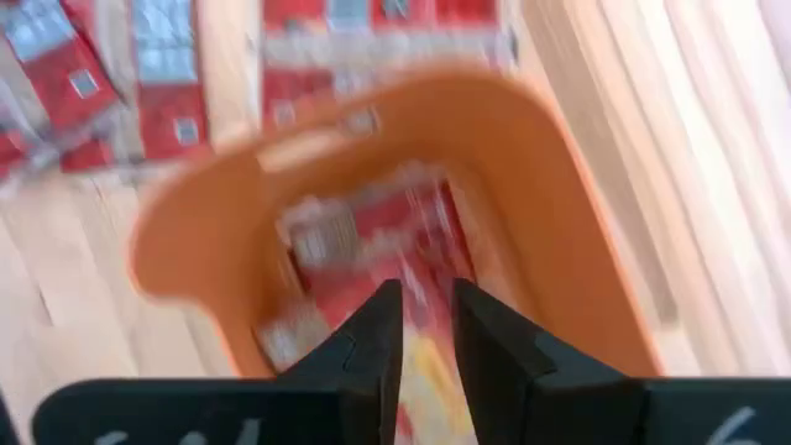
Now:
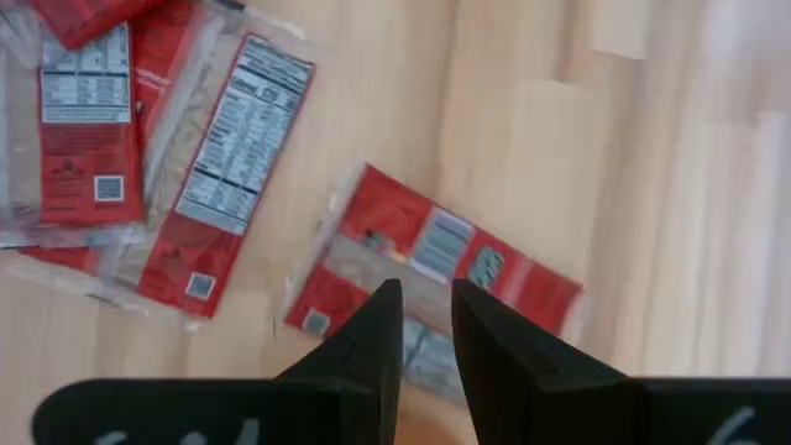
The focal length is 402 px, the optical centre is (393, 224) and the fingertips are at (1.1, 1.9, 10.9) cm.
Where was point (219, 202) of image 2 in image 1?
[168, 64]
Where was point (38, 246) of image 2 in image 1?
[66, 155]
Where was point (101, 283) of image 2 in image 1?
[125, 168]
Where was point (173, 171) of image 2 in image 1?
[123, 54]
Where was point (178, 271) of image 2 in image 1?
[167, 128]
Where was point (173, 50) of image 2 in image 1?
out of view
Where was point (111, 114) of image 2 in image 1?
[60, 32]
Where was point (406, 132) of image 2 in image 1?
out of view
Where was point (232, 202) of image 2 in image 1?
[178, 60]
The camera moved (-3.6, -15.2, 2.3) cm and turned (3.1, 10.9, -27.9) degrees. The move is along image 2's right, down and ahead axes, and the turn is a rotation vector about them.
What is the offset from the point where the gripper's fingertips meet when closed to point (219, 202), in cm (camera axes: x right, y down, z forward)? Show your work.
Match in image 1: (168, 64)
Lens distortion: small
Without the rotation = (168, 64) rotated by (-3.1, -10.9, 27.9) degrees = (177, -40)
Disparity in y = -40 - 202 = -242 px
Pixels from centre = -40 - 224 = -264 px
Depth = (focal length * move down - pixels from centre * move ahead) / disparity = (402 * (-15.2) - (-264) * 2.3) / (-242) = (-6110.4 - (-607.2)) / (-242) = -5503.2 / (-242) = 22.7 cm
Right of the camera = (x - centre x) * depth / focal length = (219 - 393) * 22.7 / 402 = -9.8 cm
Down from the camera = (y - centre y) * depth / focal length = (202 - 224) * 22.7 / 402 = -1.2 cm
From the fingertips = (right, down, depth) - fingertips = (-9.8, -1.2, 22.7) - (1.1, 1.9, 10.9) = (-10.9, -3.1, 11.8) cm
Is that point where the fingertips would close? no
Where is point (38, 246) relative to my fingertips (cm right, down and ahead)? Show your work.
Match in image 1: (66, 155)
Lens distortion: small
Without the rotation = (66, 155) rotated by (-3.1, -10.9, 27.9) degrees = (10, -22)
Disparity in y = -22 - 246 = -268 px
Pixels from centre = -22 - 224 = -246 px
Depth = (focal length * move down - pixels from centre * move ahead) / disparity = (402 * (-15.2) - (-246) * 2.3) / (-268) = (-6110.4 - (-565.8)) / (-268) = -5544.6 / (-268) = 20.7 cm
Right of the camera ~ -18.5 cm
Down from the camera ~ 1.2 cm
From the fingertips = (right, down, depth) - fingertips = (-18.5, 1.2, 20.7) - (1.1, 1.9, 10.9) = (-19.6, -0.7, 9.8) cm
Is that point where the fingertips would close? no
